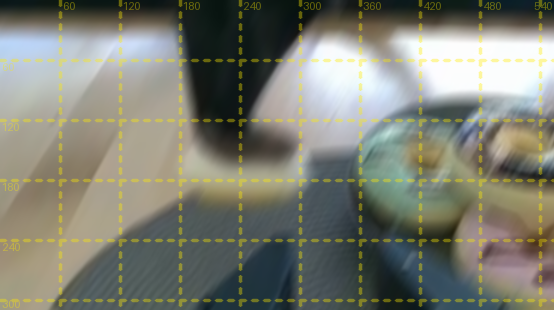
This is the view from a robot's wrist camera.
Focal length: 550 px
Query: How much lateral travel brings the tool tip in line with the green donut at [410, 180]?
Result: 2.5 inches to the right.
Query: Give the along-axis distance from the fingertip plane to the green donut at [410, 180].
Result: 8.3 inches.
